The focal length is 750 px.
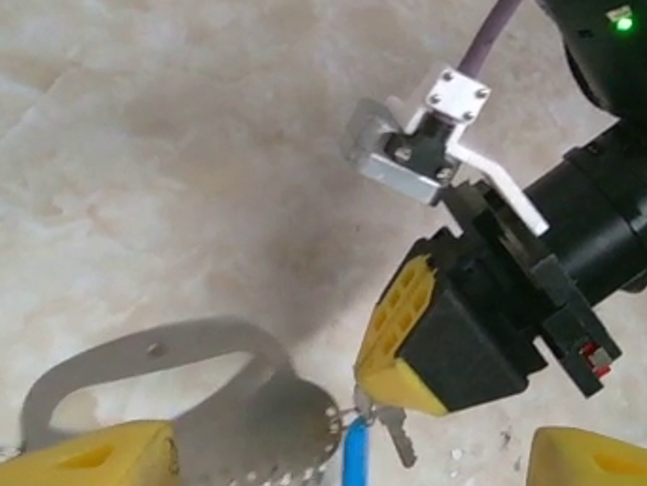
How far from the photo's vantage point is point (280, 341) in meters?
0.406

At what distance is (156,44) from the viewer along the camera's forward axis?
46.1 centimetres

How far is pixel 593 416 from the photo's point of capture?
0.491 metres

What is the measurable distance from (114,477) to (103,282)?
1.012 ft

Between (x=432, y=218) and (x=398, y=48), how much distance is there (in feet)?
0.509

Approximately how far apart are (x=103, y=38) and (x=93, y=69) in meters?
0.025

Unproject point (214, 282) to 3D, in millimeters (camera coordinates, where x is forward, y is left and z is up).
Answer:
(404, 58, -21)

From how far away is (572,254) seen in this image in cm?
28.6

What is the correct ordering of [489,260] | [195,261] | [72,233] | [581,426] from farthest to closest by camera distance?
[581,426]
[195,261]
[72,233]
[489,260]

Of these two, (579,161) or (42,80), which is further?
(42,80)

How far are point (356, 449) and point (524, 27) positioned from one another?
47.0 centimetres

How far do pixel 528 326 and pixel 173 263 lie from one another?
0.621ft

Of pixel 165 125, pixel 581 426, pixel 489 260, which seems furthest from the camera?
pixel 581 426

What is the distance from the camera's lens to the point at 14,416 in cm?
32.7

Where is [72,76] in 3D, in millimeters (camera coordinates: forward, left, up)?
(420, 142, 94)

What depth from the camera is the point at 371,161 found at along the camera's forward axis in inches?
10.96

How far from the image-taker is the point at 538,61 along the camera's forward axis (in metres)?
0.668

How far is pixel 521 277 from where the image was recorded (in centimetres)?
29.4

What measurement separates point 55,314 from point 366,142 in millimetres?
176

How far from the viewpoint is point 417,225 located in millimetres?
495

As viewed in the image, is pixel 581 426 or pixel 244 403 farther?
pixel 581 426

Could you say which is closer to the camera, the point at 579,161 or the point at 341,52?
the point at 579,161

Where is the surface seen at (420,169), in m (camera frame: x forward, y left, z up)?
(0.276, -0.037, 0.028)
